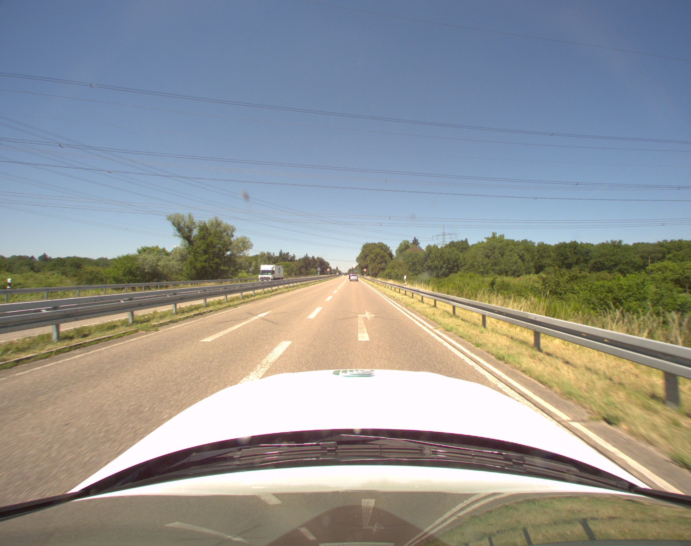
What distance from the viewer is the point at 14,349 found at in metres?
5.25

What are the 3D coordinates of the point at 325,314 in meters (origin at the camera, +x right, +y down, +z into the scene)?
(-0.93, 1.62, 9.76)

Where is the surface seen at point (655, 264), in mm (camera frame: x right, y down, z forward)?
(58233, -1321, 49372)

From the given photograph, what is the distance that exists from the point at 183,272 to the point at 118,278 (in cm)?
938

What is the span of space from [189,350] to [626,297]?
1546 cm

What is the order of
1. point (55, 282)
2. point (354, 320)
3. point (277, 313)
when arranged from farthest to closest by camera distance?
point (55, 282)
point (277, 313)
point (354, 320)

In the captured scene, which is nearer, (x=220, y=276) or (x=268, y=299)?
(x=268, y=299)

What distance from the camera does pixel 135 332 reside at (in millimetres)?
6975

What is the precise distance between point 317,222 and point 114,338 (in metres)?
40.8

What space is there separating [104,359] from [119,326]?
3331 millimetres

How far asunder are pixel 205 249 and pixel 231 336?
51.6 meters

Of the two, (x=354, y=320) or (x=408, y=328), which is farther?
(x=354, y=320)

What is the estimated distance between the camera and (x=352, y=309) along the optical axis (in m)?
11.1

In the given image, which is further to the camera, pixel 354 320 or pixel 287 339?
pixel 354 320

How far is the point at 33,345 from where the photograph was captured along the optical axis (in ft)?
18.3

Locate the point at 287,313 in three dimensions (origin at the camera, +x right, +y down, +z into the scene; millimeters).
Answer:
(-2473, 1641, 10182)

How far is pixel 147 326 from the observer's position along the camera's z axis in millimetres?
7375

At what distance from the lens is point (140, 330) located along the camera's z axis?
7.14 m

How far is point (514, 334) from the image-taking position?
6202 millimetres

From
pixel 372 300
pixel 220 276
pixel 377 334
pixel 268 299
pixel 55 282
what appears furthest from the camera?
pixel 220 276

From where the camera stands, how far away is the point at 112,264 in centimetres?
4393

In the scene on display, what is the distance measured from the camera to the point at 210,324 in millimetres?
8006

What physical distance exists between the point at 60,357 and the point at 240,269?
60411 millimetres
